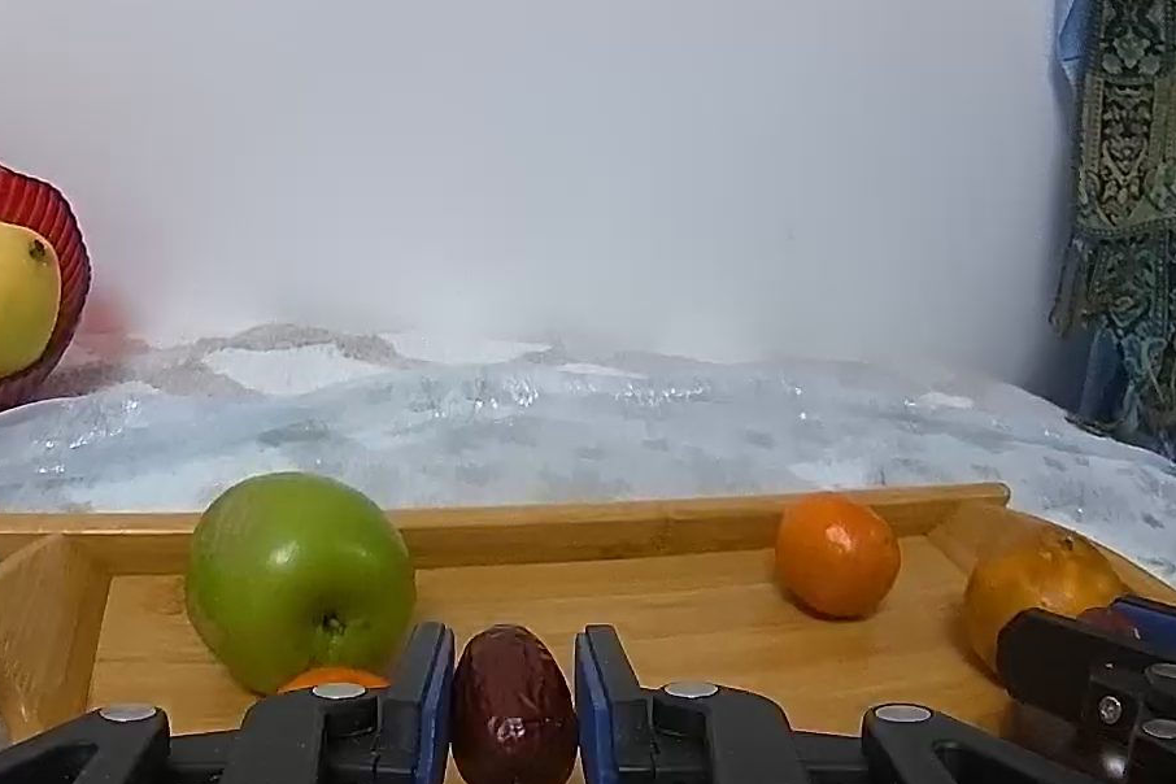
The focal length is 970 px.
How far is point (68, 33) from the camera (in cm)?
51.7
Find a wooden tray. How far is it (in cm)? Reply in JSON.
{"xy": [74, 623], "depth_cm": 25.1}
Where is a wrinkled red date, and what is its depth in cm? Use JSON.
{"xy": [514, 717], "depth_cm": 13.6}
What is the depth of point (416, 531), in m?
0.305
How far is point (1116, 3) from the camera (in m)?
0.591
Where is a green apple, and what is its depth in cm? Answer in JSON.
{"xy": [299, 576], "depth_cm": 22.1}
